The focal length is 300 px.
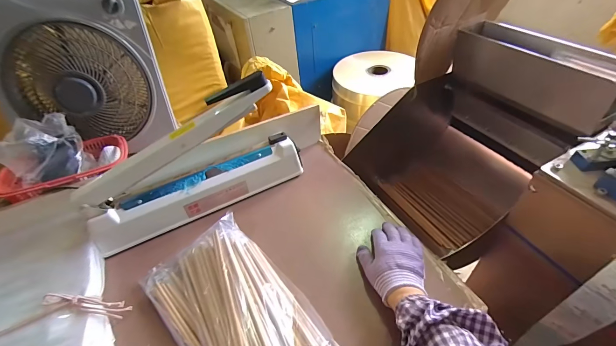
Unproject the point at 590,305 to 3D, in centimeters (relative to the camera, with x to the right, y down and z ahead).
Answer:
(41.8, 19.6, 45.0)

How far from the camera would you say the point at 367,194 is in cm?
63.4

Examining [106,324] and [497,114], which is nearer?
[106,324]

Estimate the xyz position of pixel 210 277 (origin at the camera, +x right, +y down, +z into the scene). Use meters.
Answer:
(-0.156, 0.168, 0.486)

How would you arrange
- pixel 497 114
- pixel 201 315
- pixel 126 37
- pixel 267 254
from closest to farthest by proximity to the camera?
pixel 201 315 → pixel 267 254 → pixel 126 37 → pixel 497 114

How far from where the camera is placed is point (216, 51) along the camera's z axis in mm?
1017

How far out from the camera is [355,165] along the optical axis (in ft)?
2.839

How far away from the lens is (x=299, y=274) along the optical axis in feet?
1.673

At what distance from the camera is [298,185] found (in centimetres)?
68.5

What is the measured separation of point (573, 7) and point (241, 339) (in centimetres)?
222.4

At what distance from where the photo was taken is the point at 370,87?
127.3 cm

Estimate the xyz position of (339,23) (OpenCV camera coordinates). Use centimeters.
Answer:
(13.9, -65.1, 131.8)

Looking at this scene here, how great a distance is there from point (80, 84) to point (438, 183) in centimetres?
90.7

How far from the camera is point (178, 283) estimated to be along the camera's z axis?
0.516 m

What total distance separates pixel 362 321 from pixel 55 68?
739 millimetres

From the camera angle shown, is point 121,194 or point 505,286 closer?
point 121,194

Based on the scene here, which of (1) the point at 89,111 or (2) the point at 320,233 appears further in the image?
(1) the point at 89,111

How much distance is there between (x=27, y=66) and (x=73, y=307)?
1.546 ft

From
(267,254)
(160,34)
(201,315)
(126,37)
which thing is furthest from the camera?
(160,34)

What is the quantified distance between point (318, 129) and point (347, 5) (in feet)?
2.663

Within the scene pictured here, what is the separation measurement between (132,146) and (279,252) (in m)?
0.431

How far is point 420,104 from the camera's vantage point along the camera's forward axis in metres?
0.864

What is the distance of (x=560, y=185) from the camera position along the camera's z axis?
47.1 cm
